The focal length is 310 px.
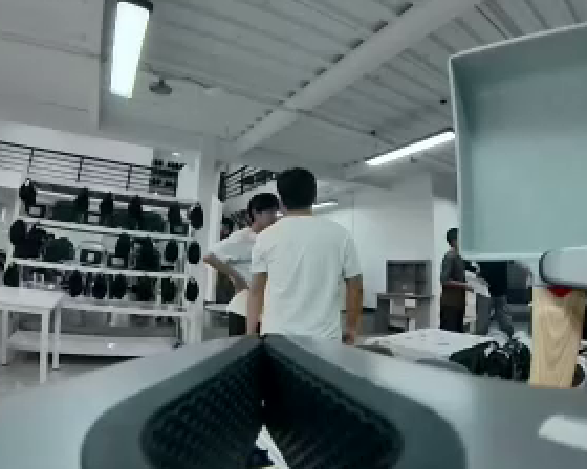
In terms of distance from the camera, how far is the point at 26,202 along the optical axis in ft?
8.271

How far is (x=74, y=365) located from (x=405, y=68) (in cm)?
434.2

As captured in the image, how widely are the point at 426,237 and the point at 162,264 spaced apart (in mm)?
4161

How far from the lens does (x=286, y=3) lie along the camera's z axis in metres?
1.812

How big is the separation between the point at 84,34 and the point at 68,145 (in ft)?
21.546

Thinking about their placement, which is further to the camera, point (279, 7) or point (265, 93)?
point (265, 93)

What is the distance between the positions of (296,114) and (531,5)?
93.11 inches

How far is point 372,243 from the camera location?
584.2 centimetres

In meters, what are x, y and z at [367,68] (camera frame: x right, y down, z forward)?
(0.636, -1.346, 2.339)

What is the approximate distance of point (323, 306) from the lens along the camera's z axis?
4.786 feet

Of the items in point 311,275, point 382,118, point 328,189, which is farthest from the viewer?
point 328,189

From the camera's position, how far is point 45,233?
2.743m

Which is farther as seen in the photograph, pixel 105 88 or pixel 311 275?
pixel 105 88

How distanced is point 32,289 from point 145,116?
2424 mm

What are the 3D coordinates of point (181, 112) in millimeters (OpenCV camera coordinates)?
(-1348, -1462, 3451)

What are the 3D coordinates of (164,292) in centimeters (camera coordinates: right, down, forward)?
(-141.7, 67.2, 336.4)

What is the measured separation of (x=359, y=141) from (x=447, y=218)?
234.0 centimetres

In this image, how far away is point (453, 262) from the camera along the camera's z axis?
3.274m

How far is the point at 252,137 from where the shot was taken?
399.0 centimetres

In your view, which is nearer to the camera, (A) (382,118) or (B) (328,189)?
(A) (382,118)

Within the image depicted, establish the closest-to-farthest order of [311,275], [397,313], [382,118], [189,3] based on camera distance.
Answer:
[311,275] → [189,3] → [382,118] → [397,313]

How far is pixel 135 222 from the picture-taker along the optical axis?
10.393 feet

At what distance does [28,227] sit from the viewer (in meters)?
2.532
